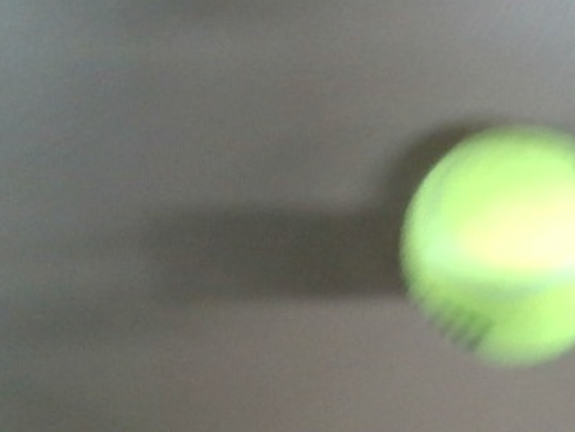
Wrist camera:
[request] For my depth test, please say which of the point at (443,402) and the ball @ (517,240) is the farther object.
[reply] The point at (443,402).
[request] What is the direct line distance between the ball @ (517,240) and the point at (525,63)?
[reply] 2.6 in.
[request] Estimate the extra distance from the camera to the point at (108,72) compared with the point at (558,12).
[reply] 1.3 in.
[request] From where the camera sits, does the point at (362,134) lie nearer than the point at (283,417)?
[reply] Yes.
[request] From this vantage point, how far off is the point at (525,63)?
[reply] 8.7 in.
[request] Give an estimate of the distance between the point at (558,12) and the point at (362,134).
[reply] 2.9 in.
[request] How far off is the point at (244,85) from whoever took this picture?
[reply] 9.5 in.
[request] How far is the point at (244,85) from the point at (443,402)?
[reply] 5.3 in.
